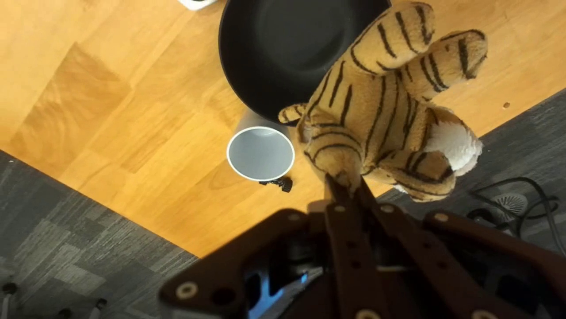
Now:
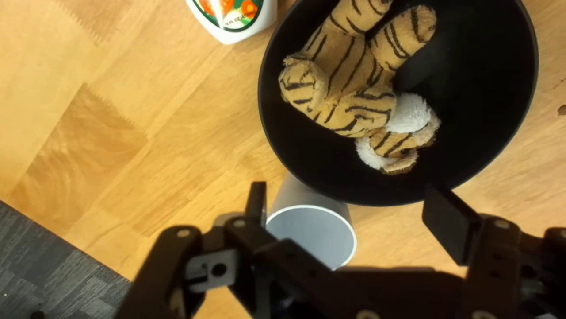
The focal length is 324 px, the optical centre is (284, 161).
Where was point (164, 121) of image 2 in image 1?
[144, 72]
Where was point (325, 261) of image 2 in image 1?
[274, 170]
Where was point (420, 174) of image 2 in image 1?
hidden
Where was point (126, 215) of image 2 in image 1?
[114, 155]
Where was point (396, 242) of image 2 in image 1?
hidden
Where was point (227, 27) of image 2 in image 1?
out of view
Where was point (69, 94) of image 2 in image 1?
[62, 51]
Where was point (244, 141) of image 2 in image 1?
[209, 87]
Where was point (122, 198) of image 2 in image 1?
[110, 140]
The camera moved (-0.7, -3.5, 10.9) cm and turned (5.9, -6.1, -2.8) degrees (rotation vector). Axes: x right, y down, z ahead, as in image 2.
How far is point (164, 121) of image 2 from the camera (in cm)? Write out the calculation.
Match in image 1: (144, 72)
Lens distortion: small
Corrected for the turn = (144, 72) rotated by (-5.9, 6.1, 2.8) degrees = (189, 104)
Disparity in x = 189 - 164 = 25 px
Pixels from centre = 189 - 284 = -95 px
Depth = (focal length * move right - pixels from centre * move ahead) / disparity = (324 * (-0.7) - (-95) * 10.9) / 25 = (-226.8 - (-1035.5)) / 25 = 808.7 / 25 = 32.3 cm
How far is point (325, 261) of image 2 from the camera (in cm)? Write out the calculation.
Match in image 1: (274, 170)
Lens distortion: small
Corrected for the turn = (274, 170) rotated by (-5.9, 6.1, 2.8) degrees = (307, 204)
Disparity in y = 204 - 261 = -57 px
Pixels from centre = 204 - 161 = 43 px
Depth = (focal length * move down - pixels from centre * move ahead) / disparity = (324 * (-3.5) - 43 * 10.9) / (-57) = (-1134 - 468.7) / (-57) = -1602.7 / (-57) = 28.1 cm
